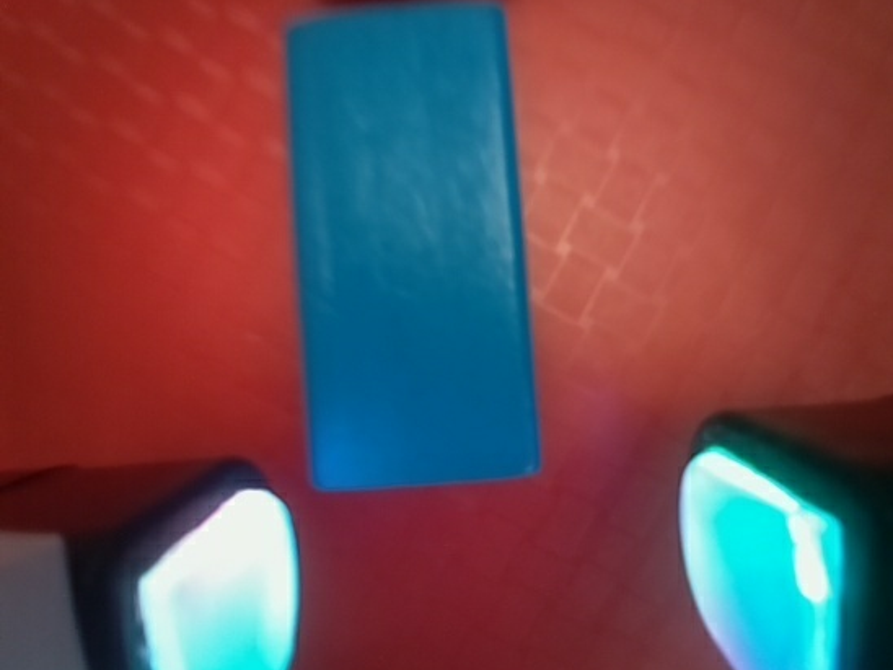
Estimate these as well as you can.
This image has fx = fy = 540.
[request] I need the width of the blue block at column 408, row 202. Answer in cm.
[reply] 2.8
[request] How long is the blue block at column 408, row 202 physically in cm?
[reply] 6.0
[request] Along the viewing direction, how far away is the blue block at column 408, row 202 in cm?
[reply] 6.8
